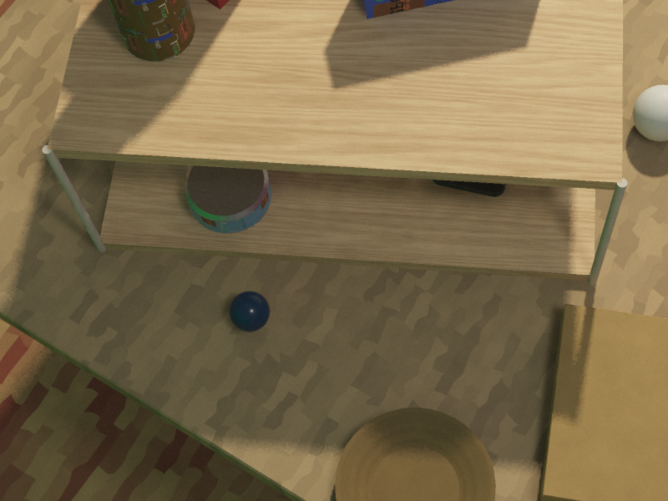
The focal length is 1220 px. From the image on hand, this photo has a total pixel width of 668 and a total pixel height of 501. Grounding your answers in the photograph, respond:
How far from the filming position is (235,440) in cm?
115.0

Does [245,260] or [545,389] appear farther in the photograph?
[245,260]

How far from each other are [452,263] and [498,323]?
74mm

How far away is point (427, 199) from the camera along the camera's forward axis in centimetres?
123.0

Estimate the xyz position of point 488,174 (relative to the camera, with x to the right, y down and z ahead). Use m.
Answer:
(0.130, -0.064, 1.026)

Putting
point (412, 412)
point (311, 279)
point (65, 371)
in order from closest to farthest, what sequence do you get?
point (412, 412), point (311, 279), point (65, 371)

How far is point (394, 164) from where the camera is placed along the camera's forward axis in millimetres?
1036

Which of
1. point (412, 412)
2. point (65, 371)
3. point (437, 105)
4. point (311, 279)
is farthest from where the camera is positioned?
point (65, 371)

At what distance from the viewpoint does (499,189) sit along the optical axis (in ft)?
4.004

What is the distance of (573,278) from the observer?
1.194 meters

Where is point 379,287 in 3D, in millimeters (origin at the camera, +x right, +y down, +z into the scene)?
(45, 37, 1207)

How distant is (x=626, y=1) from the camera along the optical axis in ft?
4.375

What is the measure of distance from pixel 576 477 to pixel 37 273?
56.7cm

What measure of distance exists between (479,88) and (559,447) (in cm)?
32.6

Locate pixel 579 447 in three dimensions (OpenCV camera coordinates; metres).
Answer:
(0.218, 0.175, 1.085)

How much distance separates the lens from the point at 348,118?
41.68 inches

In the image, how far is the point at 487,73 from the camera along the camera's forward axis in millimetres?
1069

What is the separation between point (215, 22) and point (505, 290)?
0.380 meters

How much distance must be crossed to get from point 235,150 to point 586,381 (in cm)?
38.0

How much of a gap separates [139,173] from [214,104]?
220 millimetres

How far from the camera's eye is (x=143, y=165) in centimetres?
126.9

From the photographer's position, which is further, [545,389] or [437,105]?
[545,389]
